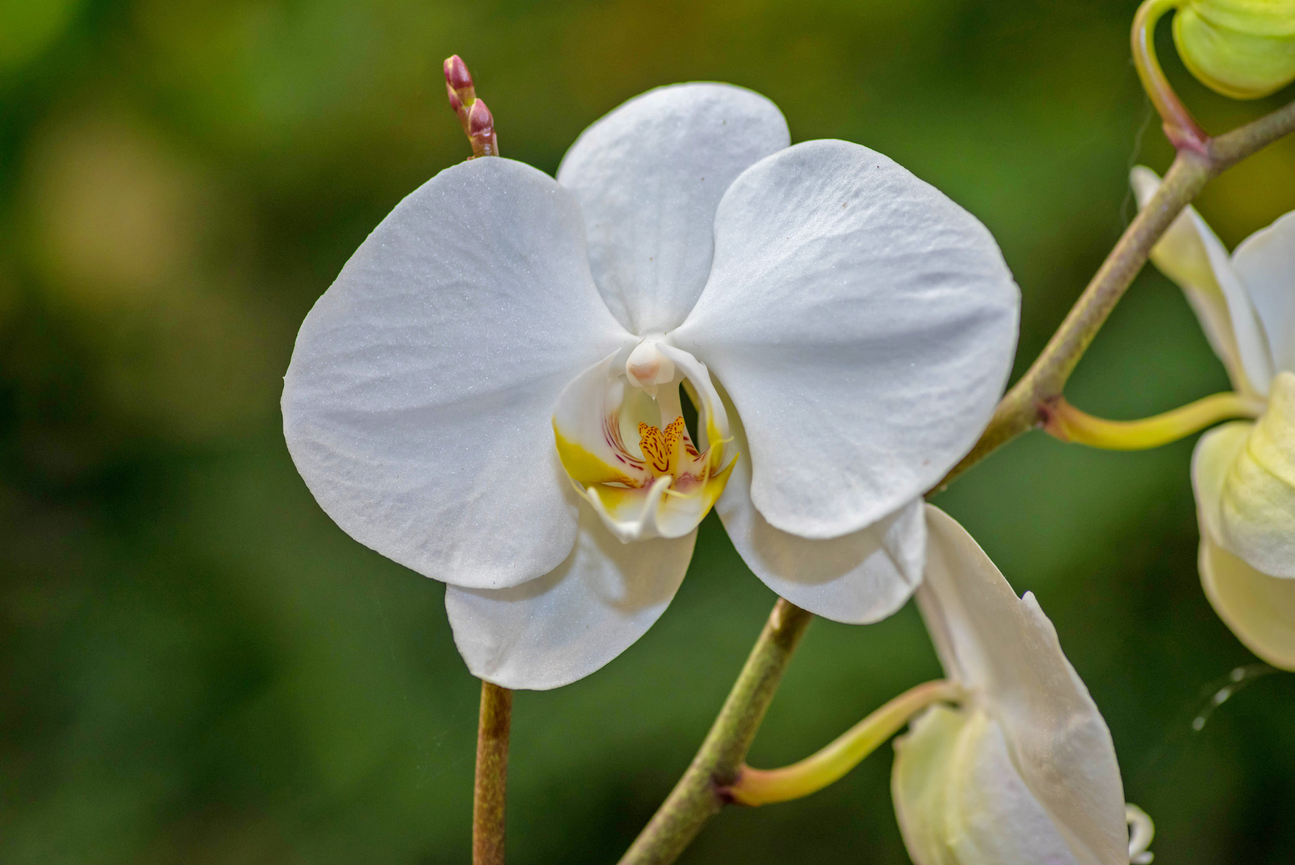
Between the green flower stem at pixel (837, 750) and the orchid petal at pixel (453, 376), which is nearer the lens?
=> The orchid petal.
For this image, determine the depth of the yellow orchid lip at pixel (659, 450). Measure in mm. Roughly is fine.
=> ~170mm.
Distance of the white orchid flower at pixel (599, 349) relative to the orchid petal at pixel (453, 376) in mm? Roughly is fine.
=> ~20mm.
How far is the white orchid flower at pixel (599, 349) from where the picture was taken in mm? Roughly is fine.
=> ~174mm.
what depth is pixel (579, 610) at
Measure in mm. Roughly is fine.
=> ~172mm.
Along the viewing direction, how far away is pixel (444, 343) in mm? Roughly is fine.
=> ~163mm.
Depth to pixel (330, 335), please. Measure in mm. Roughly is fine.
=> ~158mm.
